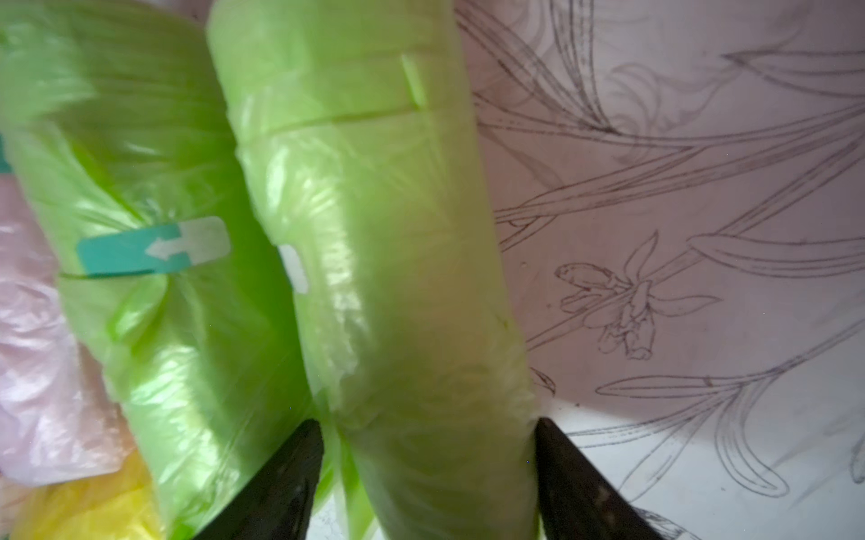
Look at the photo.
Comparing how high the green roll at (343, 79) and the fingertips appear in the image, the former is higher.
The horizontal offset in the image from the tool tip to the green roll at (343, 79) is 16 mm left.
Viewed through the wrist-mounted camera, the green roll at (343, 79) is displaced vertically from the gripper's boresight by 91 mm up.
